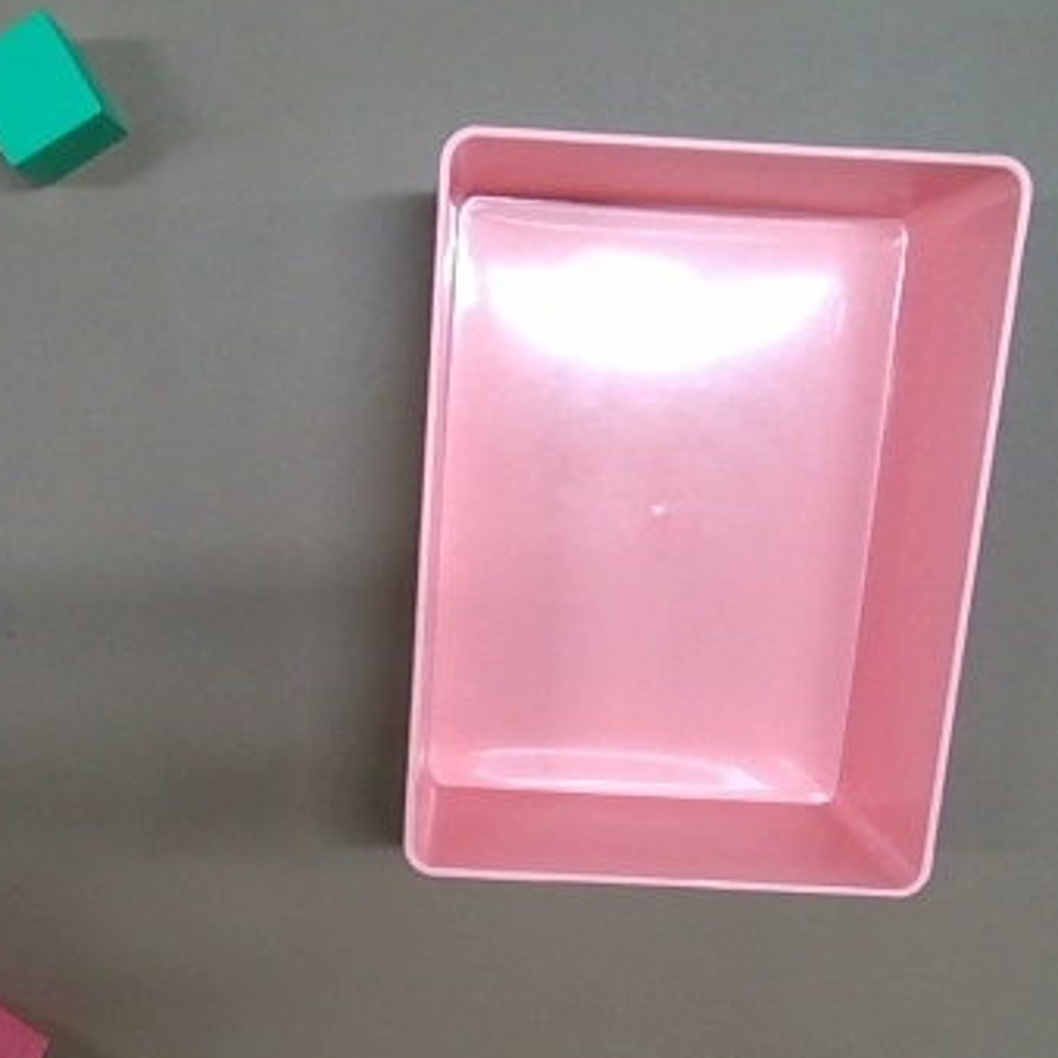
### If someone blew on the pink tray at (713, 397) from the side facing the middle of the photo, which way would it drift in the image, left or right? Format: JSON
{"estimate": "right"}

### Scanned at equal distance, which of the pink tray at (713, 397) or the green cube at (48, 117) would fill fewer pixels of a time-of-flight sensor's image? Format: JSON
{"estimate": "the green cube"}

### Shooting from very close at one fixed distance, which of the green cube at (48, 117) or the pink tray at (713, 397) would need fewer photos stitched together to cover all of it? Format: JSON
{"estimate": "the green cube"}

### In normalised coordinates running from -1 at the right edge to +1 at the left edge, is the pink tray at (713, 397)'s horizontal coordinate positive or negative? Format: JSON
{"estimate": "negative"}

